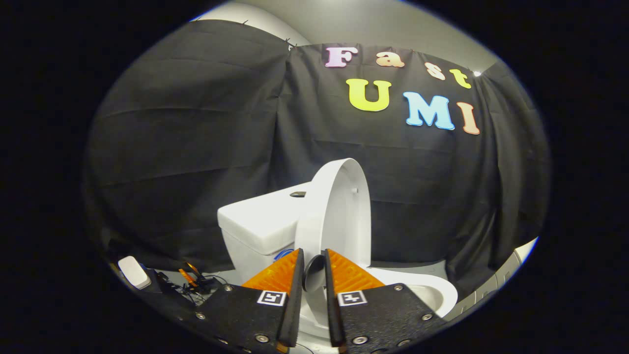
- For this image, determine the depth of the point at (278,158). (in meters)
- 1.107 m
- How far does the point at (406,152) lie from the point of view of this shot? (in meters)
- 0.903 m
- How far is the point at (425,190) from where the picture was taken? (in meters)
- 0.887 m
- Calculate the distance from the point at (425,190) to the point at (414,243). (in meters)
- 0.447 m
